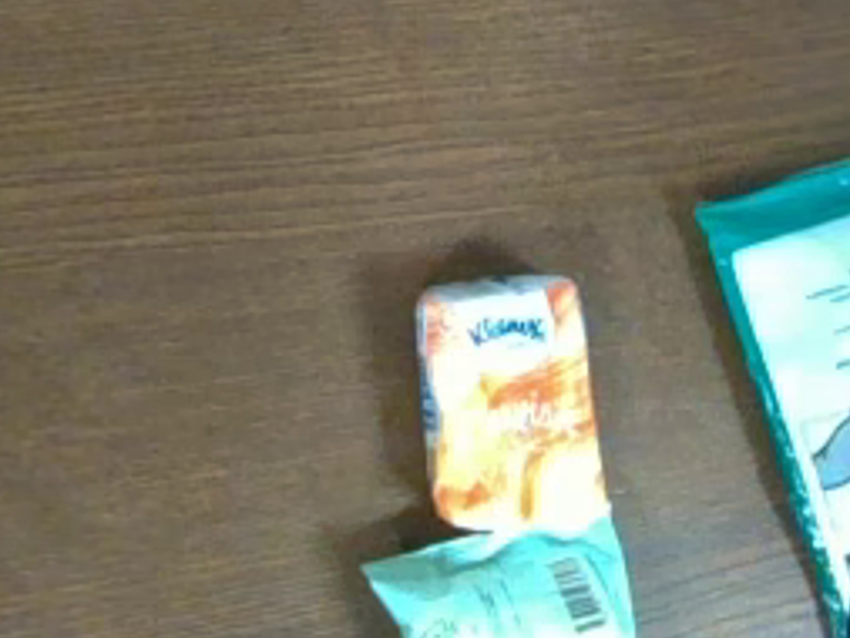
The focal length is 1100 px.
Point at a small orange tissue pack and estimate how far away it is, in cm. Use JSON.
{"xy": [502, 337], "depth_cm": 34.7}
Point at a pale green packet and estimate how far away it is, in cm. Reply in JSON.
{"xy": [508, 606], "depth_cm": 33.5}
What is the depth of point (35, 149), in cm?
36.1
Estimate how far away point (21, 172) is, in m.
0.360
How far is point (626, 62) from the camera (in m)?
0.392
